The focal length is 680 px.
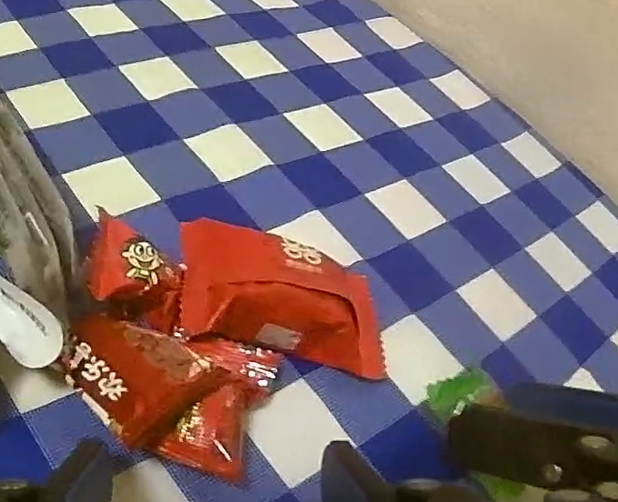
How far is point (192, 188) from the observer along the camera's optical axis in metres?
0.25

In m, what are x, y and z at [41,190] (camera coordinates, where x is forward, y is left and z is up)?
(0.178, 0.074, 0.018)

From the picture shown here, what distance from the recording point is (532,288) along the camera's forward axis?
281mm

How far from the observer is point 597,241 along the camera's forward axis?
0.32m

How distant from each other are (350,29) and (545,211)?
0.505 ft

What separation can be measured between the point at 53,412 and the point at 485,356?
154mm

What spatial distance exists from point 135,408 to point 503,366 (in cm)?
14.2

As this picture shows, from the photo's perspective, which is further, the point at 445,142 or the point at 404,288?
the point at 445,142

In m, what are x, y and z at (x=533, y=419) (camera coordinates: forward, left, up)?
(0.169, -0.060, -0.043)

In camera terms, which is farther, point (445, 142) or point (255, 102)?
point (445, 142)

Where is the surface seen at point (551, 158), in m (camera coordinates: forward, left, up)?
(0.359, -0.135, 0.052)

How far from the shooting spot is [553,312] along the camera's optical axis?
27.6 centimetres

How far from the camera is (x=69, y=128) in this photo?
0.26m

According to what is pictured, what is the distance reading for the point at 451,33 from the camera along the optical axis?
0.40 metres

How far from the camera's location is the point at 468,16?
1.259 ft

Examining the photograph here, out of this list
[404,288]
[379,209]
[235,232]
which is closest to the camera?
[235,232]

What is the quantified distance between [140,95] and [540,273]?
19.1 centimetres

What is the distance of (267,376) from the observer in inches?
7.73

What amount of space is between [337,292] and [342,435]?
0.146ft

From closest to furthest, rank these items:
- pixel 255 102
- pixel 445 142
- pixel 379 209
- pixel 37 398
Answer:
pixel 37 398, pixel 379 209, pixel 255 102, pixel 445 142

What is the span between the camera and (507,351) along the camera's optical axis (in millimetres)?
251

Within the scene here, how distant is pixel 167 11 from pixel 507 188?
0.648ft

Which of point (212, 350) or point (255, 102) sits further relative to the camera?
point (255, 102)
